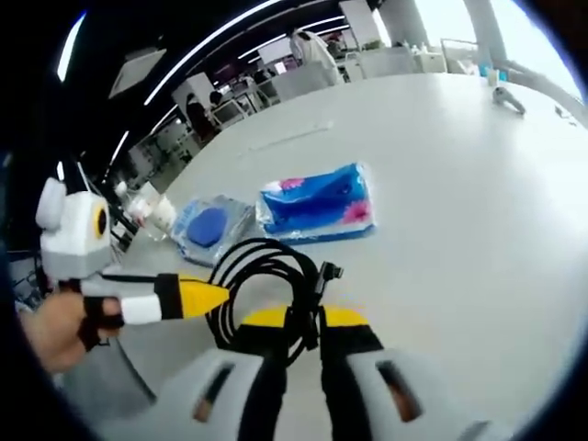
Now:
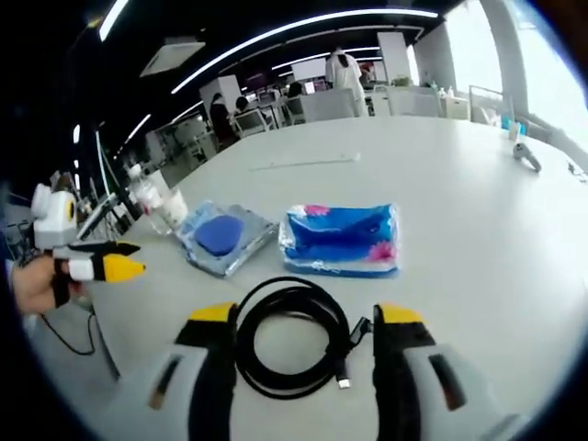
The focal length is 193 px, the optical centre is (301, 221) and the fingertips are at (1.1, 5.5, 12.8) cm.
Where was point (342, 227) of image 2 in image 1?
[312, 193]
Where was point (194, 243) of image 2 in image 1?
[186, 241]
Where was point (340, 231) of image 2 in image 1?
[310, 197]
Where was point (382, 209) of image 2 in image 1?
[349, 169]
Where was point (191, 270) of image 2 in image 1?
[188, 266]
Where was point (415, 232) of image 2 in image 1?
[391, 186]
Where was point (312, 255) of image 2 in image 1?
[290, 227]
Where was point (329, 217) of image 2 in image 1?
[303, 187]
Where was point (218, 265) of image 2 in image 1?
[208, 256]
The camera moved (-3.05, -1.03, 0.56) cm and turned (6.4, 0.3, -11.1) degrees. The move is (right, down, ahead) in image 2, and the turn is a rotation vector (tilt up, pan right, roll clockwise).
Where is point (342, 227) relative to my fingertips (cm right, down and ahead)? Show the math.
Match in image 1: (312, 193)
Lens distortion: small
Corrected for the turn = (312, 193) rotated by (-6.4, -0.3, 11.1) degrees = (314, 217)
Parallax in x = 314 − 342 = -28 px
Pixels from centre = 314 − 301 = 13 px
Depth = (focal length × move right − pixels from centre × move ahead) / parallax = (193 × (-3.05) − 13 × 0.56) / (-28) = (-588.65 − 7.28) / (-28) = -595.93 / (-28) = 21.3 cm
Right of the camera = (x − centre x) × depth / focal length = (342 − 301) × 21.3 / 193 = 4.5 cm
Down from the camera = (y − centre y) × depth / focal length = (227 − 221) × 21.3 / 193 = 0.7 cm
Offset = (right, down, depth) − fingertips = (4.5, 0.7, 21.3) − (1.1, 5.5, 12.8) = (3.4, -4.8, 8.5) cm
Would closing now pinch that exact spot? no
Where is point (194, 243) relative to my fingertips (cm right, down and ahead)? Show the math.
Match in image 1: (186, 241)
Lens distortion: too large to triangulate
Depth ≈ 30.1 cm
Right of the camera ≈ -18.9 cm
Down from the camera ≈ 4.0 cm
Offset = (right, down, depth) − fingertips = (-18.9, 4.0, 30.1) − (1.1, 5.5, 12.8) = (-20.0, -1.5, 17.3) cm
Would closing now pinch that exact spot? no
